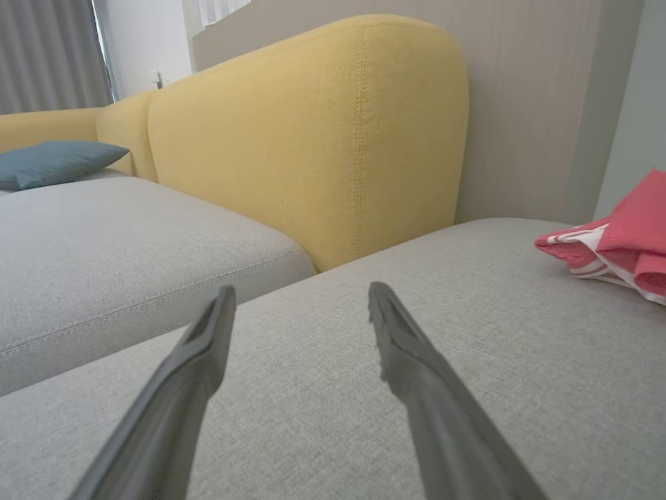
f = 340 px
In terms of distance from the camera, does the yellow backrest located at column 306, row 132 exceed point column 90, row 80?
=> no
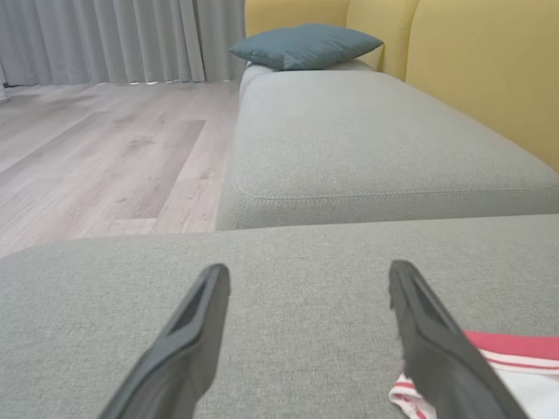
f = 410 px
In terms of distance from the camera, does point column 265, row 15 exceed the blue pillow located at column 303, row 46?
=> yes
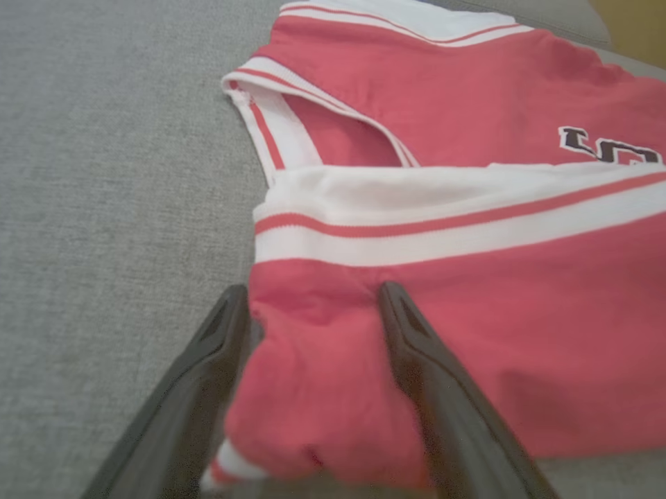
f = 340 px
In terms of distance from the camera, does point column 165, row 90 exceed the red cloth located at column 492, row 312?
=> yes
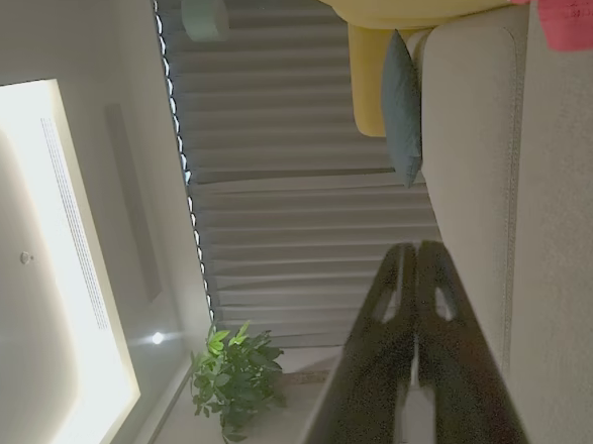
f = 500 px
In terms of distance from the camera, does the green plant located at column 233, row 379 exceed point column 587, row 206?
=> yes
